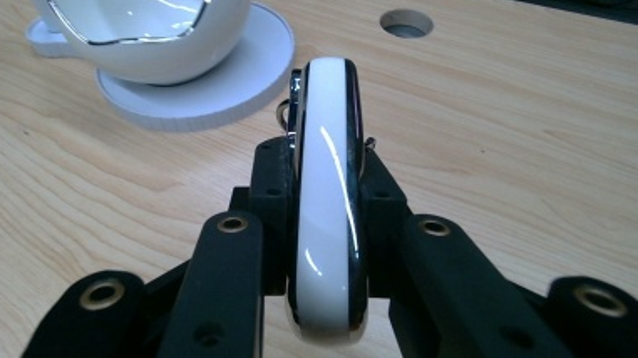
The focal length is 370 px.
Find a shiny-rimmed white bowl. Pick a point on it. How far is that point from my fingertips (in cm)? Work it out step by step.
Where the fingertips would meet: at (311, 178), depth: about 11.2 cm
Shiny-rimmed white bowl: at (151, 10), depth: about 29.7 cm
Ahead = object depth - fingertip depth = 29.7 - 11.2 = 18.5 cm
Right of the fingertips: about -11.6 cm
Down from the fingertips: about -12.7 cm
Total distance = sqrt(ahead^2 + right^2 + down^2) = sqrt(18.5^2 + (-11.6)^2 + (-12.7)^2) = 25.3 cm
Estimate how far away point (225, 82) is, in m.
0.281
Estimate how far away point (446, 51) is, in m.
0.317
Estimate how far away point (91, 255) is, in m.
0.214
